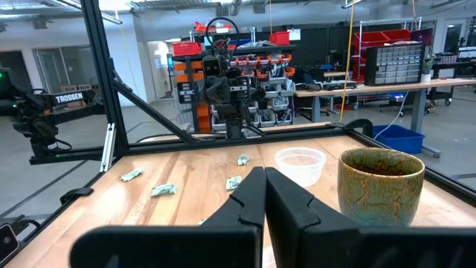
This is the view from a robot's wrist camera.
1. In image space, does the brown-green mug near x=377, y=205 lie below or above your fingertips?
below
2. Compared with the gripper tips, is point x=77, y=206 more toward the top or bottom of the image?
bottom
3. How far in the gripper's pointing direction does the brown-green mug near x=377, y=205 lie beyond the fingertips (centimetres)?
14.5
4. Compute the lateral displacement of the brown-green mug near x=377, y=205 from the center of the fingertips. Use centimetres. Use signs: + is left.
-15.5
